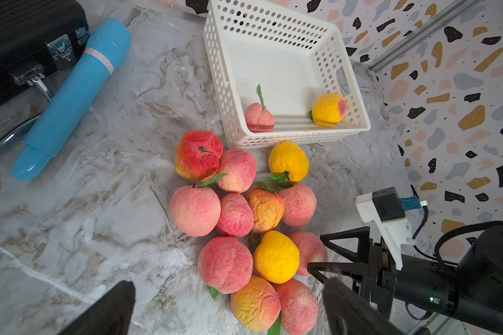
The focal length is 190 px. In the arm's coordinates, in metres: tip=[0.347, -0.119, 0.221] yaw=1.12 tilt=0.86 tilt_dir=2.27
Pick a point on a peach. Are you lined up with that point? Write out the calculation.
Peach: at (256, 301)
Going straight down, the gripper lands at: (165, 259)
Error right in the picture ≈ 0.111 m
Error up in the picture ≈ -0.048 m
Picture right, in the arm's axes = (cos(yaw), sin(yaw)) = (cos(1.12), sin(1.12)) = (0.436, 0.900)
Picture up, in the arm's axes = (-sin(yaw), cos(yaw)) = (-0.900, 0.436)
Move = error right × picture right + error up × picture up = 0.111 × (0.436, 0.900) + (-0.048) × (-0.900, 0.436) = (0.092, 0.079) m
Target = tip + move = (0.347, -0.119) + (0.092, 0.079) = (0.439, -0.040) m
Distance to move = √(0.092² + 0.079²) = 0.121 m
Lined up (within 0.02 m)? 0.121 ≥ 0.02, so no
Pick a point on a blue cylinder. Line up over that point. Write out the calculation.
Blue cylinder: at (108, 45)
Going straight down, the gripper lands at: (165, 259)
Error right in the picture ≈ -0.106 m
Error up in the picture ≈ 0.260 m
Picture right, in the arm's axes = (cos(yaw), sin(yaw)) = (cos(1.12), sin(1.12)) = (0.436, 0.900)
Picture up, in the arm's axes = (-sin(yaw), cos(yaw)) = (-0.900, 0.436)
Move = error right × picture right + error up × picture up = -0.106 × (0.436, 0.900) + 0.260 × (-0.900, 0.436) = (-0.280, 0.018) m
Target = tip + move = (0.347, -0.119) + (-0.280, 0.018) = (0.067, -0.101) m
Distance to move = √((-0.280)² + 0.018²) = 0.281 m
Already lined up (within 0.02 m)? 0.281 ≥ 0.02, so no
